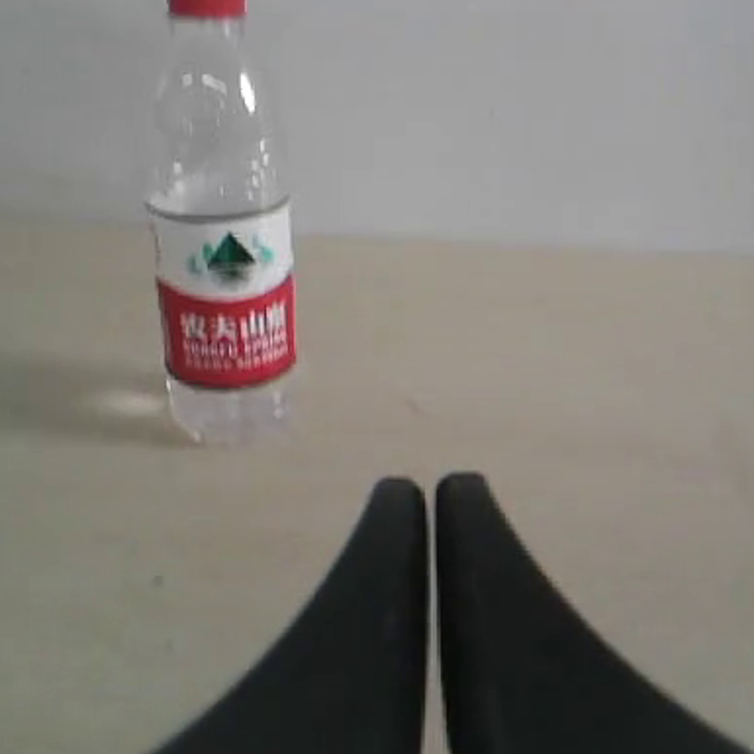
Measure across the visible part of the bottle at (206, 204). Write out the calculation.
Physical size ≈ 6.0 cm
Endpoints: (150, 211), (284, 195)
Apparent size = √((284 - 150)² + (211 - 195)²) = 135 px
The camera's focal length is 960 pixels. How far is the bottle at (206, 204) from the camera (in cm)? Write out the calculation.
Distance from the camera = focal length × physical size / apparent size = 960 × 6.0 / 135 = 42.7 cm
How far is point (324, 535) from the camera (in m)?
0.414
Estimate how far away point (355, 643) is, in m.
0.080
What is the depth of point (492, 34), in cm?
63.6
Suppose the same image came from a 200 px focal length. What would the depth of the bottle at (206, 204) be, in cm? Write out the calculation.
Distance from the camera = focal length × physical size / apparent size = 200 × 6.0 / 135 = 8.9 cm
